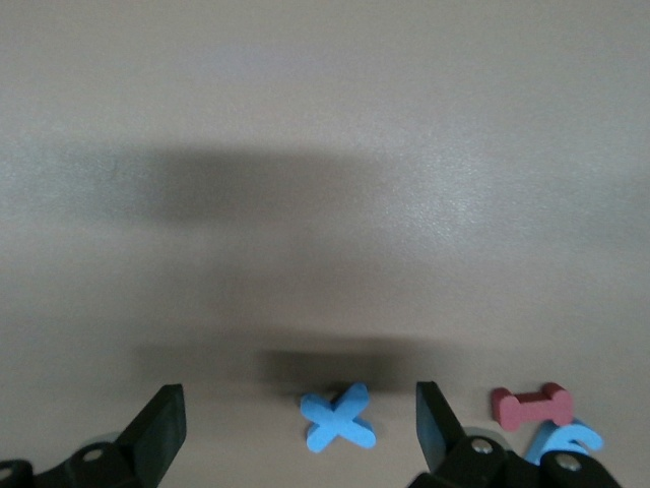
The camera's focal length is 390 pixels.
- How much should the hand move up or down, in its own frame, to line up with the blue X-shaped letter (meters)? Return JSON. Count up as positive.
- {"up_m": -0.018}
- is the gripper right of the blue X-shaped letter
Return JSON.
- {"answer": false}
